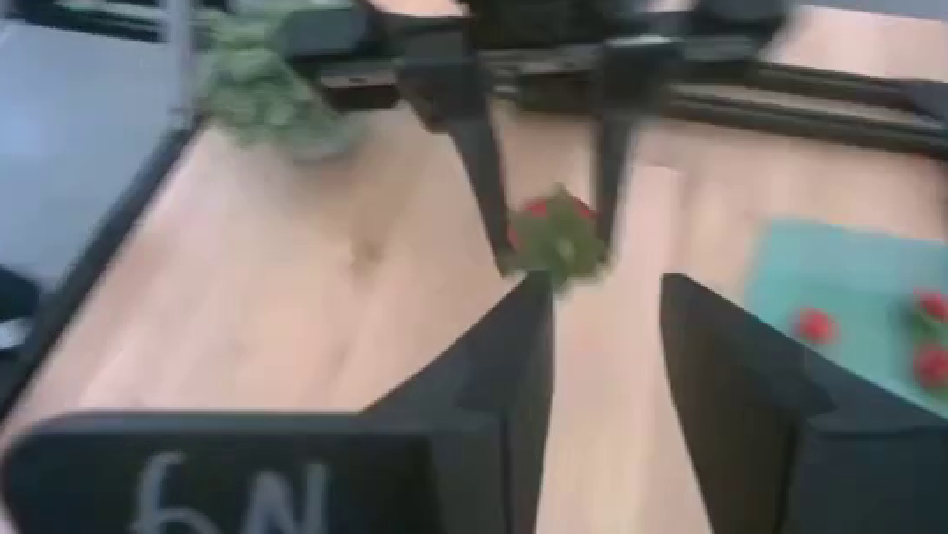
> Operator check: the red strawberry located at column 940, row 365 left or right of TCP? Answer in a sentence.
Relative to the gripper, the red strawberry located at column 940, row 365 is on the right.
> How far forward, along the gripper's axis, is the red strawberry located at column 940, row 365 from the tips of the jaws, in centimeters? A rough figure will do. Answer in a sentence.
The gripper's remaining advance to be level with the red strawberry located at column 940, row 365 is 26 centimeters.
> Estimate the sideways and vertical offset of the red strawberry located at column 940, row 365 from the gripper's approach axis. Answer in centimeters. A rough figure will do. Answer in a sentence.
To center the red strawberry located at column 940, row 365 on the tool axis, the gripper moves 28 centimeters right and 19 centimeters down.
